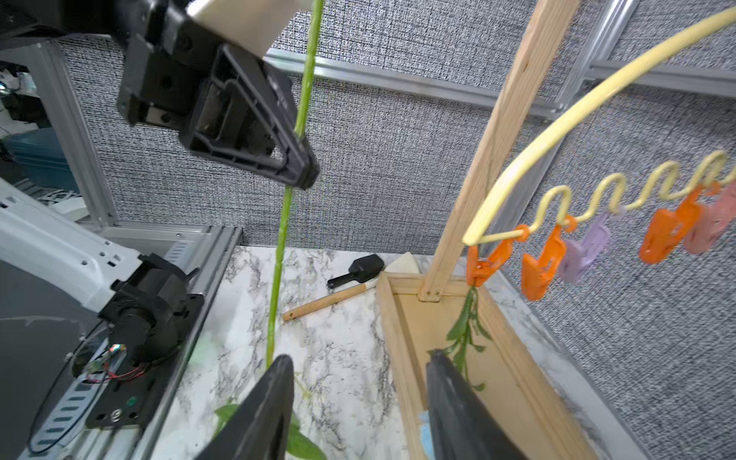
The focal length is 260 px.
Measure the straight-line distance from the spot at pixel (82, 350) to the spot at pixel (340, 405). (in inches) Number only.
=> 15.5
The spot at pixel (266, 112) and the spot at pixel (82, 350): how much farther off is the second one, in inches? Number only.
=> 9.3
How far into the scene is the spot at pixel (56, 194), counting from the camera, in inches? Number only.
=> 26.1
